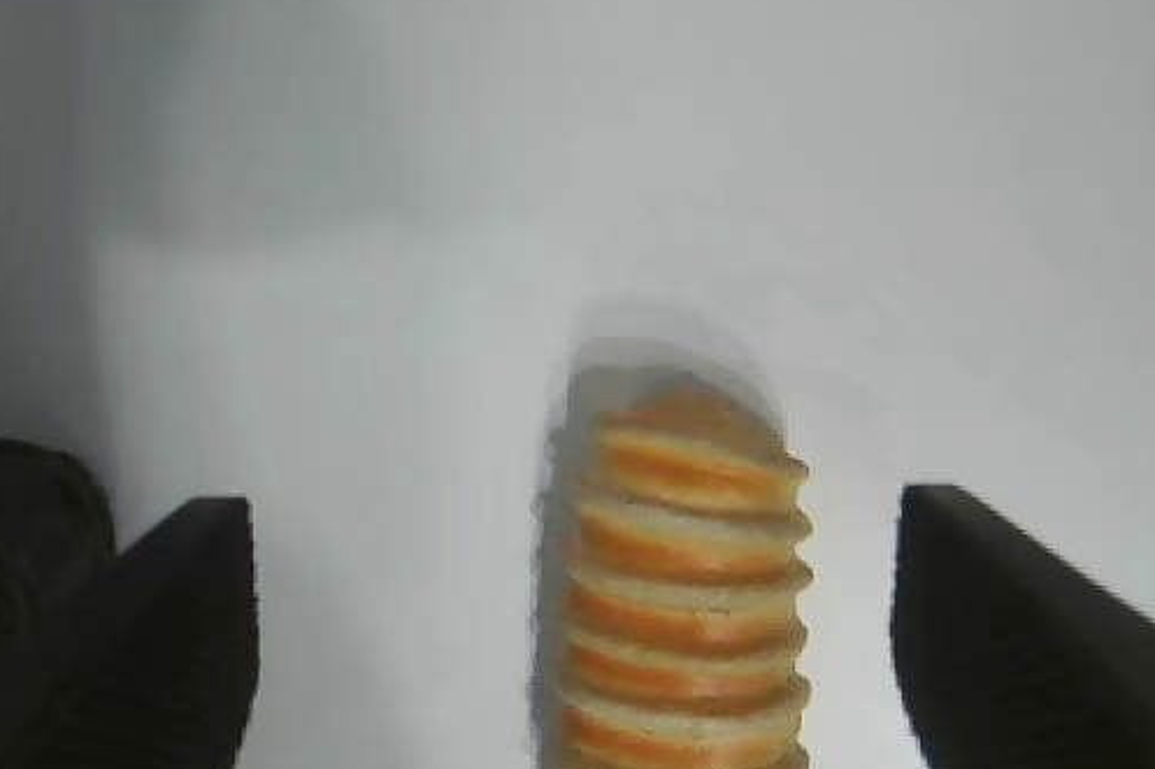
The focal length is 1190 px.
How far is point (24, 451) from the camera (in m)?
0.29
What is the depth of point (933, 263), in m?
0.29
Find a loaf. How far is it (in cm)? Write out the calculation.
Position in the image: (686, 637)
Opposite edges: (565, 618), (802, 627)
Apparent size = sqrt((802 - 565)^2 + (627 - 618)^2) = 237 px
Physical size: about 5.5 cm
Distance from the camera = focal length * physical size / apparent size = 1190 * 5.5 / 237 = 27.6 cm
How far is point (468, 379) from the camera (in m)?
0.30
